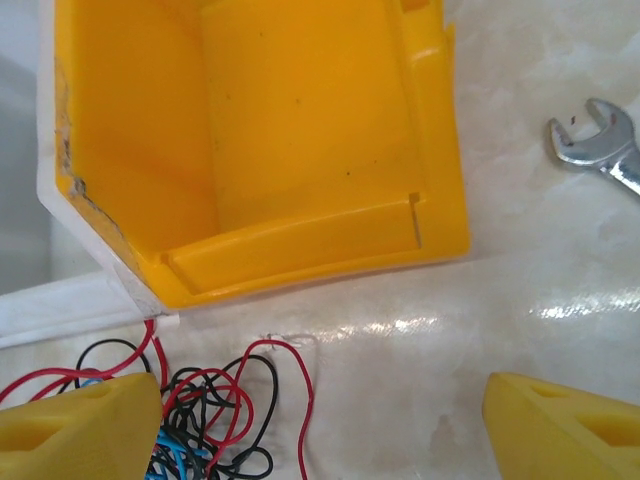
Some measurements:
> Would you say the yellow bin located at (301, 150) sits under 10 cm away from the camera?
no
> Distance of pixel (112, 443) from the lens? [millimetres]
Approximately 73 mm.
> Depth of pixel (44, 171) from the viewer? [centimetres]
Estimated at 12.7 cm.
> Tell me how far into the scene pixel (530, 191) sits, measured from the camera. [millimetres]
Close to 148 mm.
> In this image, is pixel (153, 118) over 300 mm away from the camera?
no
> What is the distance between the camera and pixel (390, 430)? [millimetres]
Estimated at 153 mm.
